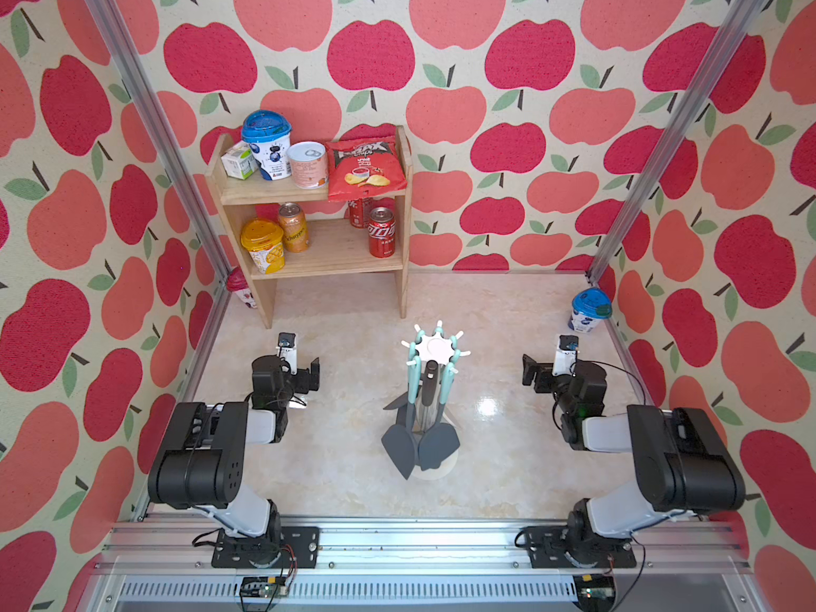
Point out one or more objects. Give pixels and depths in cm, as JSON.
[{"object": "white utensil rack stand", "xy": [432, 365], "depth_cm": 54.6}, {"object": "grey spatula mint handle", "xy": [443, 441], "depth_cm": 77.4}, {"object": "yellow mango cup", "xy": [266, 253], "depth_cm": 88.0}, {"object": "red white cup behind shelf", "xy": [236, 282], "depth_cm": 107.0}]
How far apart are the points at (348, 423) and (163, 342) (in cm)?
48.6
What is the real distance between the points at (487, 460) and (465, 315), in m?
0.414
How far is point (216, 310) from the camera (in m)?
1.206
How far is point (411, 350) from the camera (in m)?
0.578
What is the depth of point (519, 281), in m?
1.229
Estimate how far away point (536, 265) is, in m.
1.258
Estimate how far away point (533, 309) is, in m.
1.142
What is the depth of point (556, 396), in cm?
82.4
